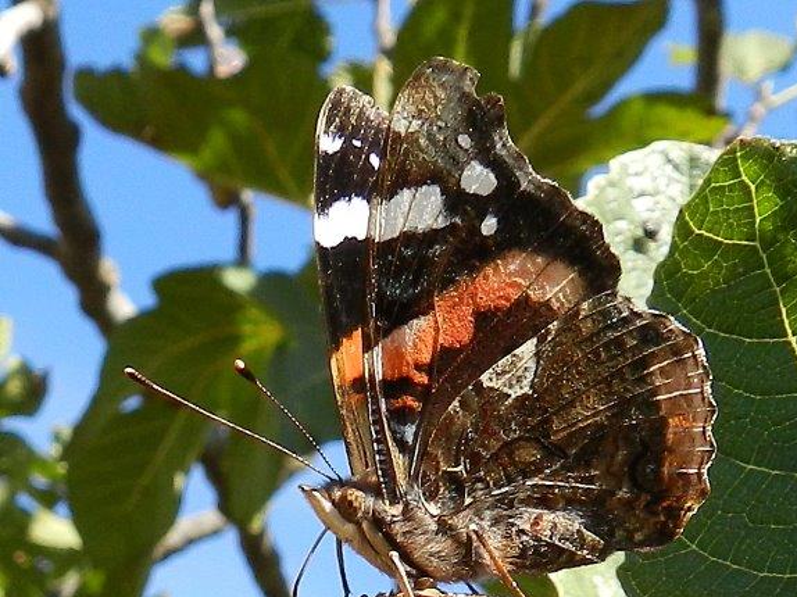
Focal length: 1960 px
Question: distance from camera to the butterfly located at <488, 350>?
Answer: The butterfly located at <488, 350> is at a depth of 14.8cm.

